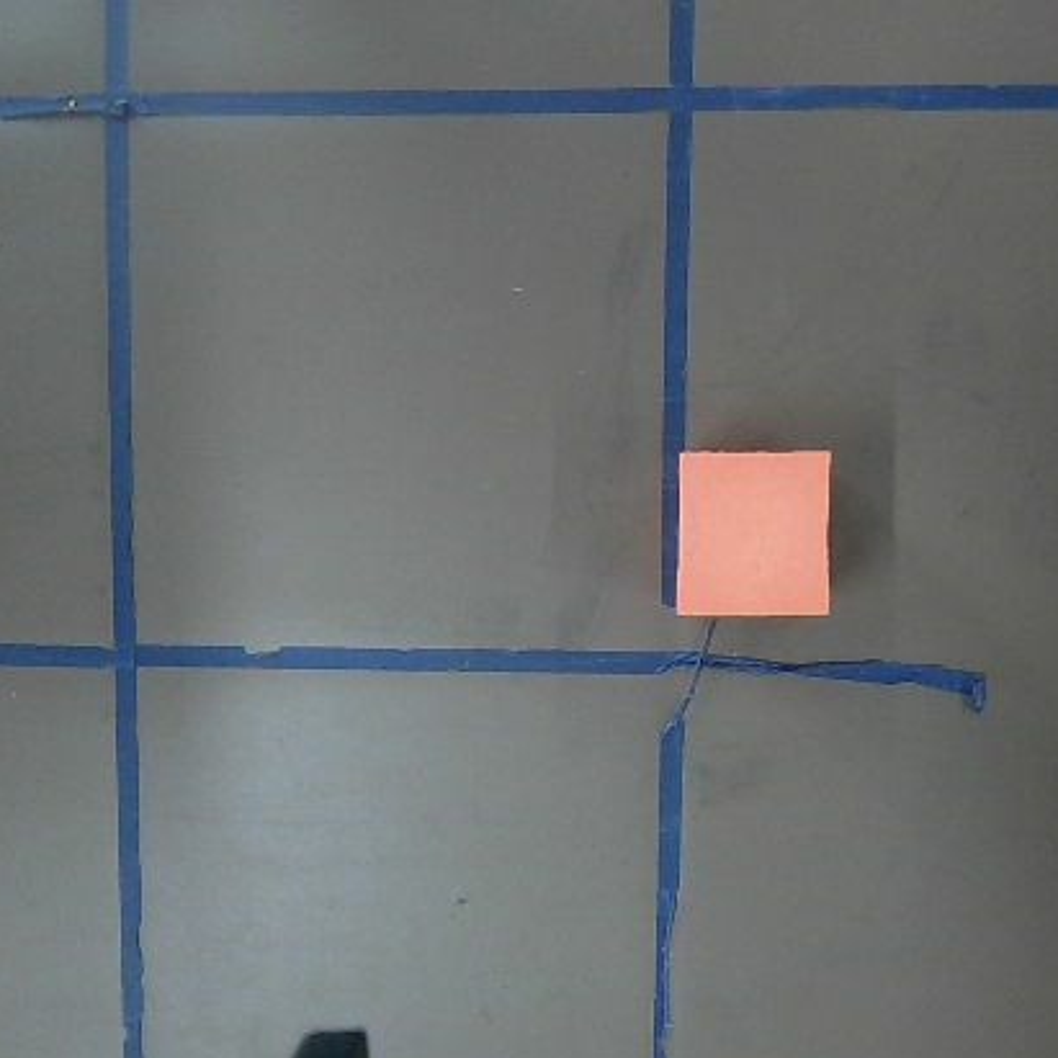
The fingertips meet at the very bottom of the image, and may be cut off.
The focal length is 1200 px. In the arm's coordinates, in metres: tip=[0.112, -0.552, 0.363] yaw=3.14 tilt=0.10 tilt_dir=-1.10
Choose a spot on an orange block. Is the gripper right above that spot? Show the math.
Orange block: pixel (750, 508)
Going straight down, the gripper lands at: (708, 730)
Offset right in the picture ≈ 0.018 m
Offset up in the picture ≈ 0.093 m
Picture right, in the arm's axes = (cos(yaw), sin(yaw)) = (cos(3.14), sin(3.14)) = (-1.000, 0.002)
Picture up, in the arm's axes = (-sin(yaw), cos(yaw)) = (-0.002, -1.000)
Move = offset right × picture right + offset up × picture up = 0.018 × (-1.000, 0.002) + 0.093 × (-0.002, -1.000) = (-0.018, -0.093) m
Goal = tip + move = (0.112, -0.552) + (-0.018, -0.093) = (0.094, -0.645) m
Distance to move = √((-0.018)² + (-0.093)²) = 0.095 m
Lined up (within 0.02 m)? 0.095 ≥ 0.02, so no
